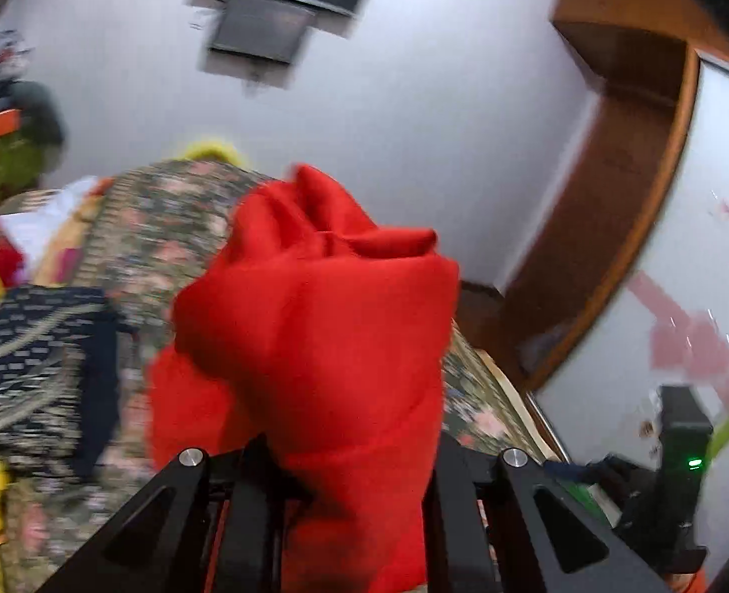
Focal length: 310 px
From the viewpoint of this photo, the point at x=238, y=524 is 0.05 m away.
The point at x=129, y=157 appears at a camera distance of 1.04 m.
The range from the camera to the point at x=511, y=275 is 2.23 m.
Between the point at x=482, y=70 and the point at x=605, y=232, the one closer to the camera is the point at x=482, y=70.
Looking through the camera, the point at x=520, y=67 is about 1.29 m away.
The distance from the camera to the point at x=422, y=52 comes out to 1.16 m.
